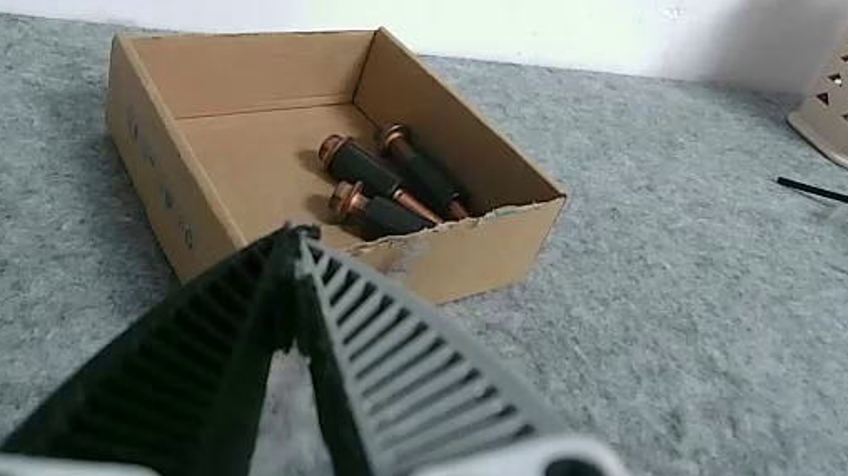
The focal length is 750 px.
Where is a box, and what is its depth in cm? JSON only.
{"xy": [222, 121], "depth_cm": 38.7}
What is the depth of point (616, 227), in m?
0.393
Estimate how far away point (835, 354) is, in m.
0.347
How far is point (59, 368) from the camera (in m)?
0.247
